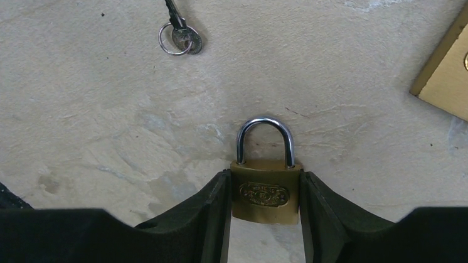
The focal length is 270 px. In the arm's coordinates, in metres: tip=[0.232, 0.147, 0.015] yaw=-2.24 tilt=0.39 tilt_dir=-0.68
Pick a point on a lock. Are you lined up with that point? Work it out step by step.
Lock: pixel (265, 178)
Where the gripper would land: (266, 182)
Error right in the picture ≈ -0.001 m
Error up in the picture ≈ 0.007 m
Picture right, in the arm's axes = (cos(yaw), sin(yaw)) = (cos(-2.24), sin(-2.24)) = (-0.620, -0.784)
Picture up, in the arm's axes = (-sin(yaw), cos(yaw)) = (0.784, -0.620)
Move = error right × picture right + error up × picture up = -0.001 × (-0.620, -0.784) + 0.007 × (0.784, -0.620) = (0.006, -0.004) m
Target = tip + move = (0.232, 0.147) + (0.006, -0.004) = (0.238, 0.143) m
Distance to move = √(0.006² + (-0.004)²) = 0.007 m
Lined up (within 0.02 m)? 0.007 < 0.02, so yes
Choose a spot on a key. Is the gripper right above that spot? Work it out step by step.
Key: pixel (187, 40)
Where the gripper would land: (266, 182)
Error right in the picture ≈ -0.038 m
Error up in the picture ≈ 0.073 m
Picture right, in the arm's axes = (cos(yaw), sin(yaw)) = (cos(-2.24), sin(-2.24)) = (-0.620, -0.784)
Picture up, in the arm's axes = (-sin(yaw), cos(yaw)) = (0.784, -0.620)
Move = error right × picture right + error up × picture up = -0.038 × (-0.620, -0.784) + 0.073 × (0.784, -0.620) = (0.081, -0.015) m
Target = tip + move = (0.232, 0.147) + (0.081, -0.015) = (0.313, 0.132) m
Distance to move = √(0.081² + (-0.015)²) = 0.082 m
Lined up (within 0.02 m)? 0.082 ≥ 0.02, so no
